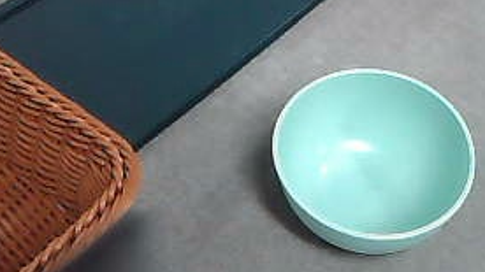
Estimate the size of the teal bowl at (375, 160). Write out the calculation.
True size ≈ 11.7 cm
Edge pixels: (325, 76), (420, 239)
Size in pixels = √((420 - 325)² + (239 - 76)²) = 189 px
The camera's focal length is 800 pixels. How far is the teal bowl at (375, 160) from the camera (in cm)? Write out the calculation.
Depth = focal length × true size / size in pixels = 800 × 11.7 / 189 = 49.5 cm
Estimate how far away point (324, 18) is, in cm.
61.7
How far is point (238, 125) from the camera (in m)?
0.54
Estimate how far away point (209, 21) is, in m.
0.60
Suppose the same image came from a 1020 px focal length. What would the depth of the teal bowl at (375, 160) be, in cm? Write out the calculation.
Depth = focal length × true size / size in pixels = 1020 × 11.7 / 189 = 63.1 cm
